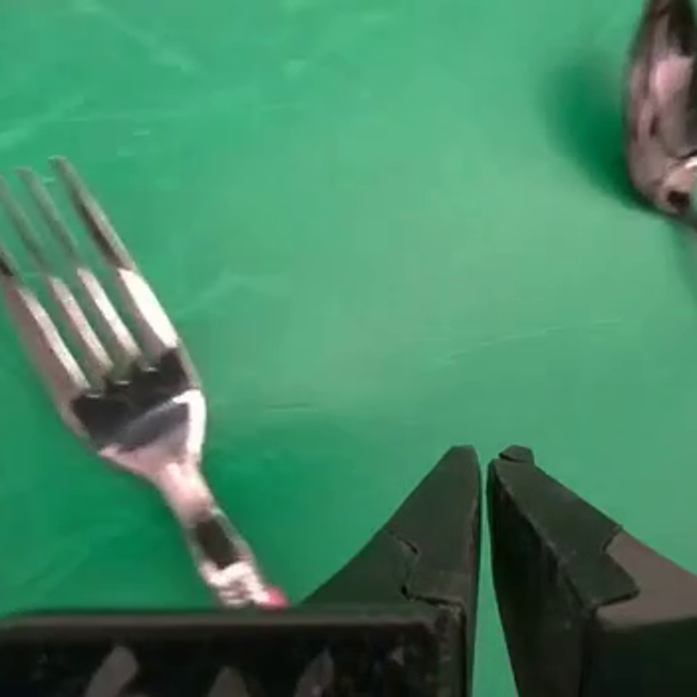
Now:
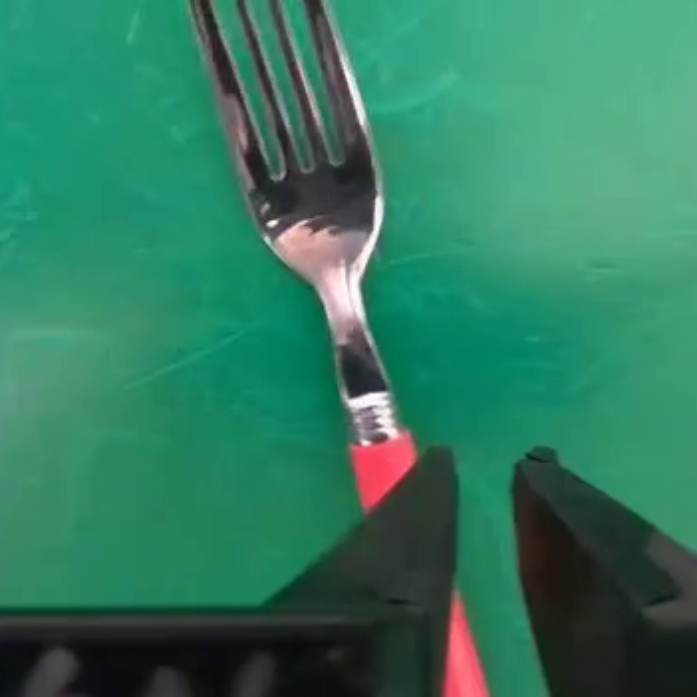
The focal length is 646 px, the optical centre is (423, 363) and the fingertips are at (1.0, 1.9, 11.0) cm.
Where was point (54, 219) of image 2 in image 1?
out of view
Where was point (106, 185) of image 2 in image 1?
out of view
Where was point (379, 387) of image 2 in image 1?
[241, 556]
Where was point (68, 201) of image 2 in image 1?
out of view
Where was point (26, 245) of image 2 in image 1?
out of view
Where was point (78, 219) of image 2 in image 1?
out of view
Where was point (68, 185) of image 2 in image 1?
out of view
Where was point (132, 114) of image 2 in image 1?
out of view
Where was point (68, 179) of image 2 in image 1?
out of view
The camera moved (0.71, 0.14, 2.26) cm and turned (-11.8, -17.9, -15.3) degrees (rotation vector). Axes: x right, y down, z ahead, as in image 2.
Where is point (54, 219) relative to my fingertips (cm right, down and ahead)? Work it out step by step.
Match in image 1: out of view, so can't triangulate
Estimated depth: about 12.2 cm
Right of the camera: about -7.1 cm
Down from the camera: about -2.8 cm
Offset = (right, down, depth) - fingertips = (-7.1, -2.8, 12.2) - (1.0, 1.9, 11.0) = (-8.1, -4.7, 1.2) cm
If I closed now, would that point be between the fingertips? no
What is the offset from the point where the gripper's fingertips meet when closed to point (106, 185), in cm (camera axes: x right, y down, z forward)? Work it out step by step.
Match in image 1: out of view, so can't triangulate
Estimated depth: about 12.2 cm
Right of the camera = (x - centre x) * depth / focal length = (106 - 423) * 12.2 / 646 = -6.0 cm
Down from the camera = (y - centre y) * depth / focal length = (185 - 363) * 12.2 / 646 = -3.4 cm
Offset = (right, down, depth) - fingertips = (-6.0, -3.4, 12.2) - (1.0, 1.9, 11.0) = (-7.0, -5.3, 1.2) cm
If I closed now, would that point be between the fingertips? no
